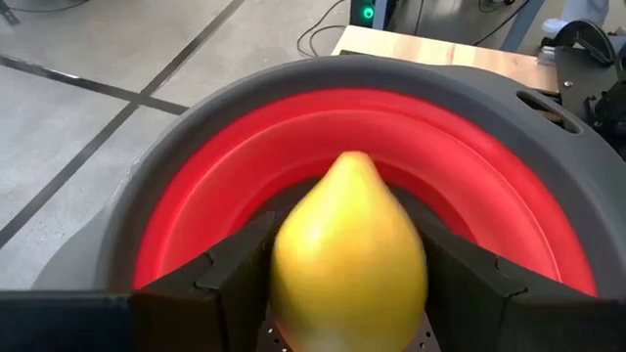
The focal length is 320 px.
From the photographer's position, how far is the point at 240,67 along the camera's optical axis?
1.865 metres

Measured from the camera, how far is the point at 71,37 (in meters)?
2.128

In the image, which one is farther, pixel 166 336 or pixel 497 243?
pixel 497 243

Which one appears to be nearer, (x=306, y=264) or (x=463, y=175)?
(x=306, y=264)

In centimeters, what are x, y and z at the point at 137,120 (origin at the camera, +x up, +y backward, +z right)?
(30.4, -164.1, -92.6)

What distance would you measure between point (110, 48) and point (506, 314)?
2.566 meters

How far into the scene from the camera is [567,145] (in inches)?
5.42

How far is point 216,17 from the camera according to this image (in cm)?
222.0

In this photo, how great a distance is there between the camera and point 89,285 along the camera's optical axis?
4.13 inches

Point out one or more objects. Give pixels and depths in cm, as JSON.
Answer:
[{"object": "yellow lemon", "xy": [348, 255], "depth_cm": 7.8}]

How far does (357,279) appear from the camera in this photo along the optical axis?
7.7cm

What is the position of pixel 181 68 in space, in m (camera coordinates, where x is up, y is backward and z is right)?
(0.658, -1.884, -0.799)

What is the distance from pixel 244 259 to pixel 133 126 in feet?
5.970

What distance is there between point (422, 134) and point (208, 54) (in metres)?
2.073

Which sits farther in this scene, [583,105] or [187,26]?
[187,26]

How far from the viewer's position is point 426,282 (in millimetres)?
86

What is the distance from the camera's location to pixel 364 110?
166 mm

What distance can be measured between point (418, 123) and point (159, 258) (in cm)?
14.0
